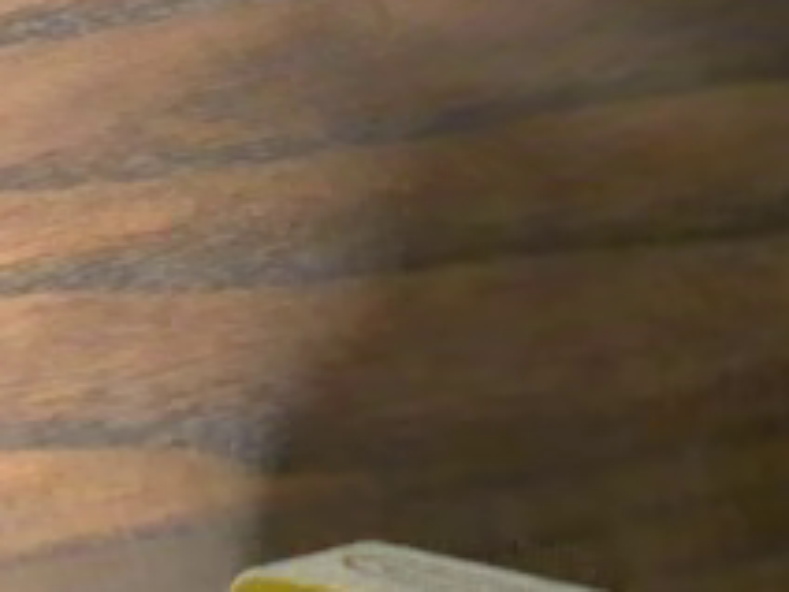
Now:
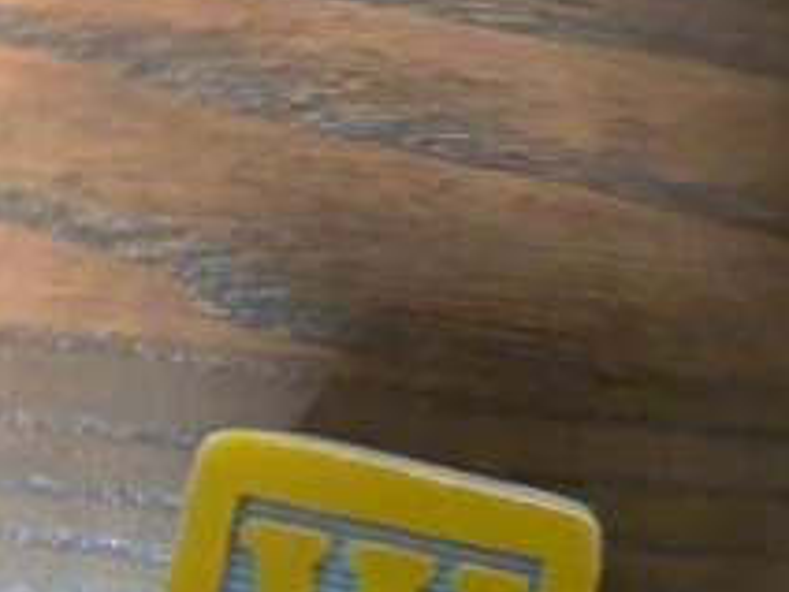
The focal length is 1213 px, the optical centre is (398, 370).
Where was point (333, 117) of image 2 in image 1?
[292, 266]
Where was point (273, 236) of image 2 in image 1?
[274, 388]
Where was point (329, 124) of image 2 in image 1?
[291, 274]
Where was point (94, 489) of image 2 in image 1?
out of view
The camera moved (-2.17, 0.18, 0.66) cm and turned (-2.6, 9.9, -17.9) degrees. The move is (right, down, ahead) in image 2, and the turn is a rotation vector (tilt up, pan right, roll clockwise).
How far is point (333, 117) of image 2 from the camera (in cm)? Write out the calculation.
Match in image 1: (292, 266)
Lens distortion: small
Without the rotation = (292, 266) rotated by (2.6, -9.9, 17.9) degrees = (125, 146)
Shift in x = 125 - 333 = -208 px
Pixels from centre = 125 - 398 = -273 px
Depth = (focal length * move right - pixels from centre * move ahead) / shift = (1213 * (-2.17) - (-273) * 0.66) / (-208) = (-2632.21 - (-180.18)) / (-208) = -2452.03 / (-208) = 11.8 cm
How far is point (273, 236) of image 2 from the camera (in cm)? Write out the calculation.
Match in image 1: (274, 388)
Lens distortion: small
Without the rotation = (274, 388) rotated by (2.6, -9.9, 17.9) degrees = (69, 260)
Shift in x = 69 - 273 = -204 px
Pixels from centre = 69 - 398 = -329 px
Depth = (focal length * move right - pixels from centre * move ahead) / shift = (1213 * (-2.17) - (-329) * 0.66) / (-204) = (-2632.21 - (-217.14)) / (-204) = -2415.07 / (-204) = 11.8 cm
